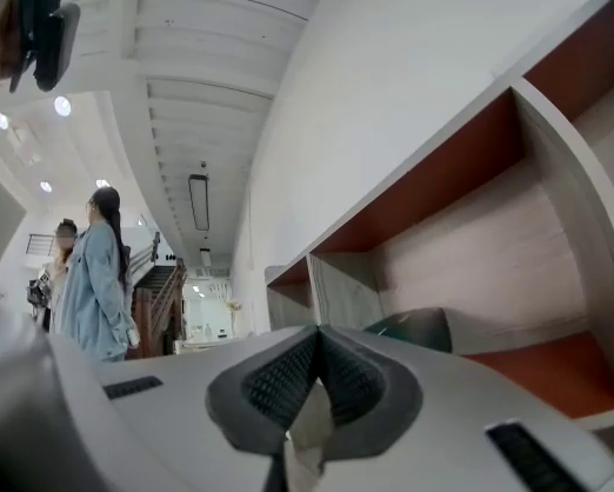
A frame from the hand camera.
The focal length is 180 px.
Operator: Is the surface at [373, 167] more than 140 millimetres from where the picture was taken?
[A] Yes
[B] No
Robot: [A] Yes
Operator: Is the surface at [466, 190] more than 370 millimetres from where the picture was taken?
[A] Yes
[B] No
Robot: [B] No
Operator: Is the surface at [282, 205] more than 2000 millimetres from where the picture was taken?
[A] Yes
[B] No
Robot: [B] No
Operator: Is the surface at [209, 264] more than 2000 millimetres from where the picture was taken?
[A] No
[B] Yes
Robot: [B] Yes
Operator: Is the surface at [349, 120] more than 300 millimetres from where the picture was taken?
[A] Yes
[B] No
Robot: [A] Yes
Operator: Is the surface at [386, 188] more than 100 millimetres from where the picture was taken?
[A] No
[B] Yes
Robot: [B] Yes
